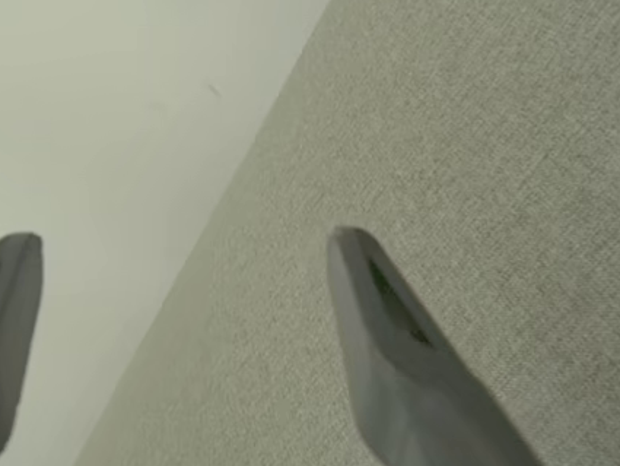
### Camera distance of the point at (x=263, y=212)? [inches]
15.3 in.

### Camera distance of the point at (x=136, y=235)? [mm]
676 mm.

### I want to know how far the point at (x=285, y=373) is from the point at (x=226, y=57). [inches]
14.4 in.

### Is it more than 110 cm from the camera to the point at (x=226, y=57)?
No.

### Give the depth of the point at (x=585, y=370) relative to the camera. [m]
0.188 m.

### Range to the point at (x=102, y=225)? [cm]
66.4 cm.

